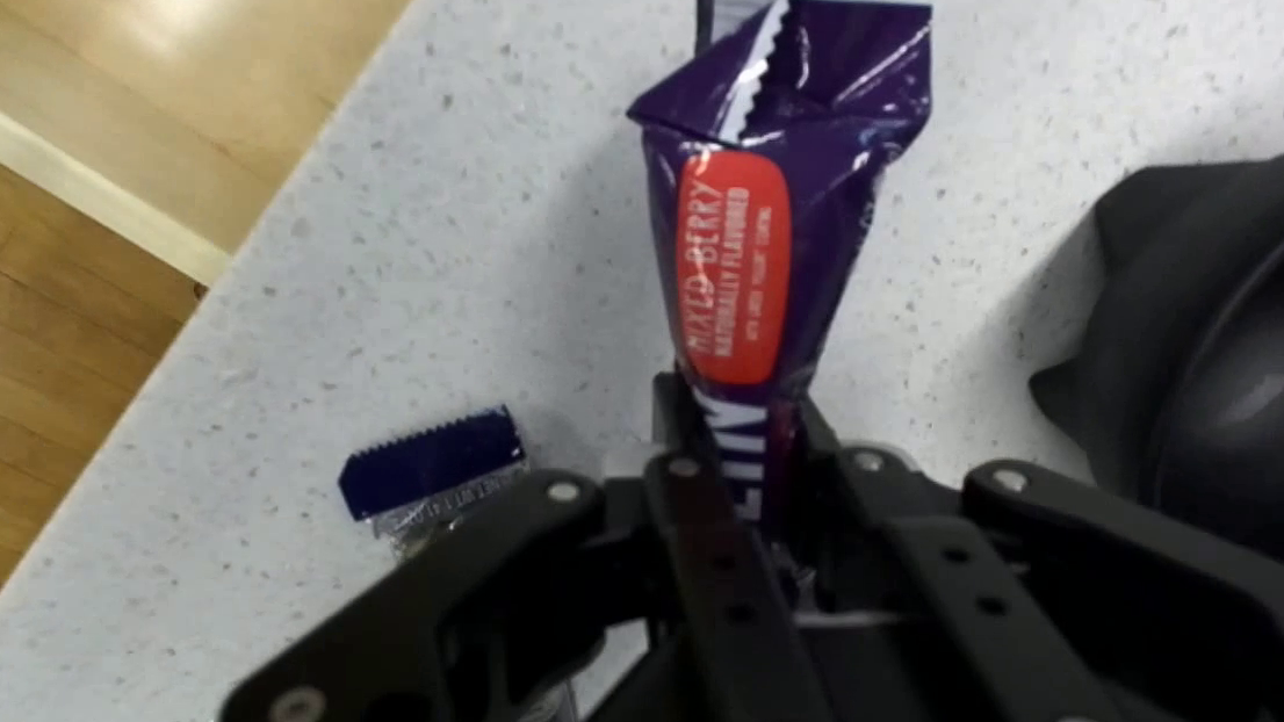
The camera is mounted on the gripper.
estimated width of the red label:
1.7 centimeters.
